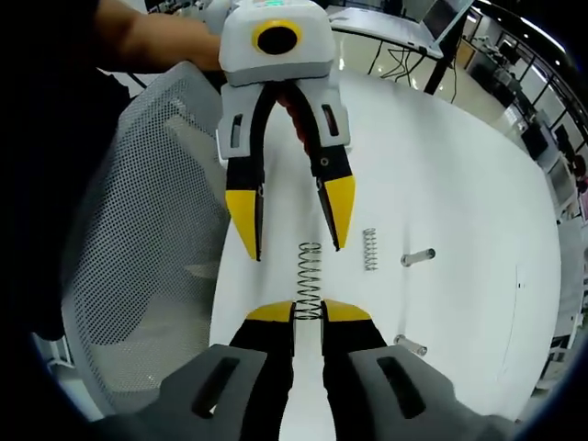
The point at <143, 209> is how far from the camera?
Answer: 6.4 inches
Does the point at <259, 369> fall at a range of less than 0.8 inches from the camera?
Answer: no
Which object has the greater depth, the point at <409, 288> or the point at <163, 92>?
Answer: the point at <409, 288>
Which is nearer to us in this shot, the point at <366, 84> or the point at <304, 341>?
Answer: the point at <304, 341>
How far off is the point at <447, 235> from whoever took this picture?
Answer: 9.3 inches
